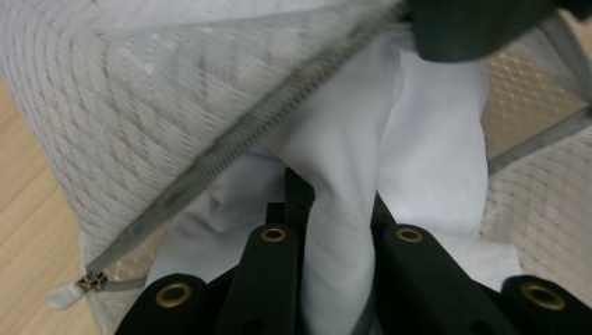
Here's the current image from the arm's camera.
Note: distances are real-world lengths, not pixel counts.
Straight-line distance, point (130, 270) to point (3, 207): 9.6 centimetres.
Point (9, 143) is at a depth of 17.5 centimetres.
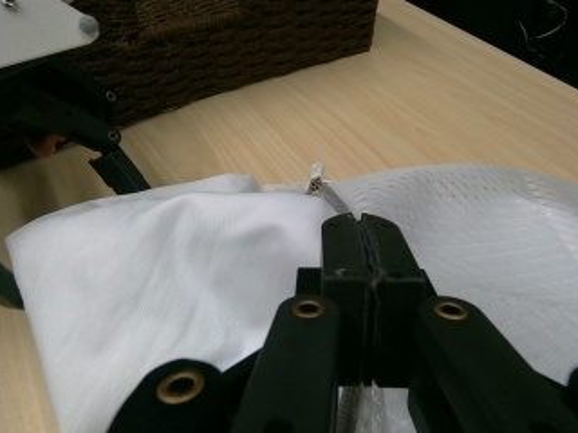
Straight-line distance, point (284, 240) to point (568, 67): 156.5 centimetres.
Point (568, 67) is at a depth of 128.7 centimetres.
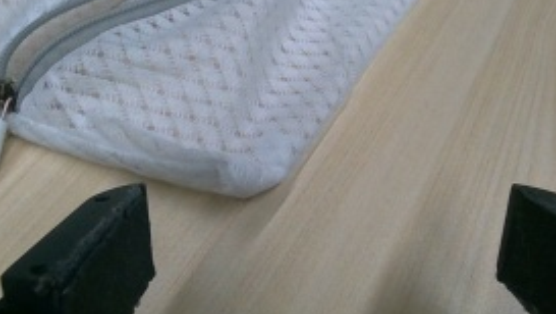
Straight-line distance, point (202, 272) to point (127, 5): 10.0 centimetres.
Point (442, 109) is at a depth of 14.9 centimetres.
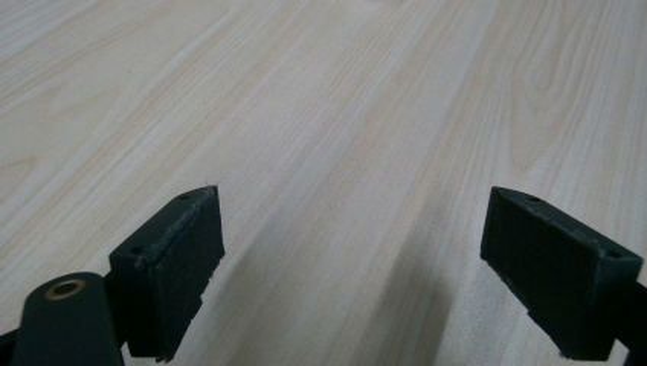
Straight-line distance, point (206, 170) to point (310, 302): 6.5 centimetres.
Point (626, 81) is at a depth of 16.7 centimetres.
